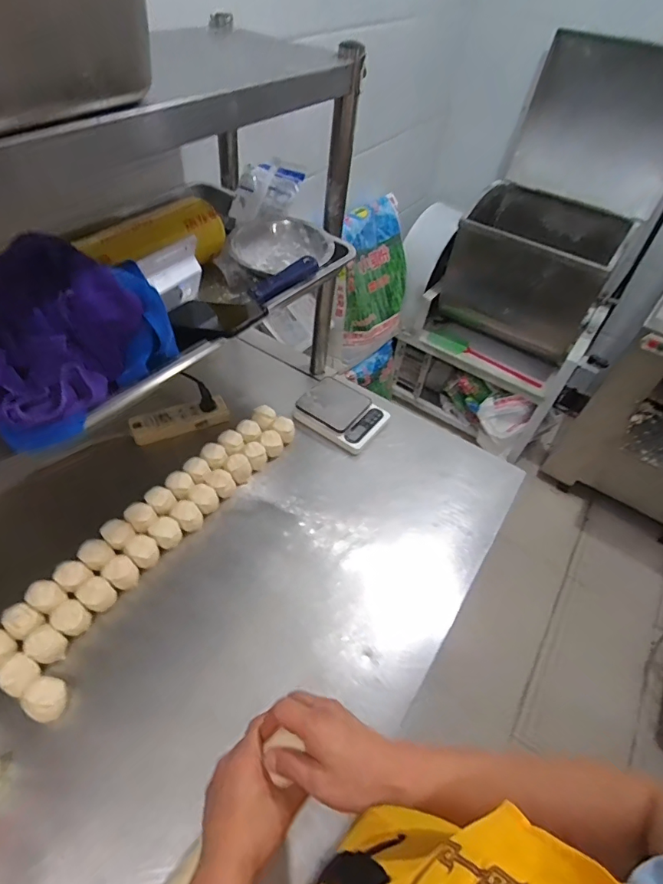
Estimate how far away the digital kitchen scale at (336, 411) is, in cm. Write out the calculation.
Edges: (305, 392), (375, 436)
Physical span ≈ 17.3 cm
Span in the image = √((375 − 305)² + (436 − 392)²) = 83 px
Focal length ≈ 470 px
Depth = focal length × physical span / span in the image = 470 × 17.3 / 83 = 98.0 cm
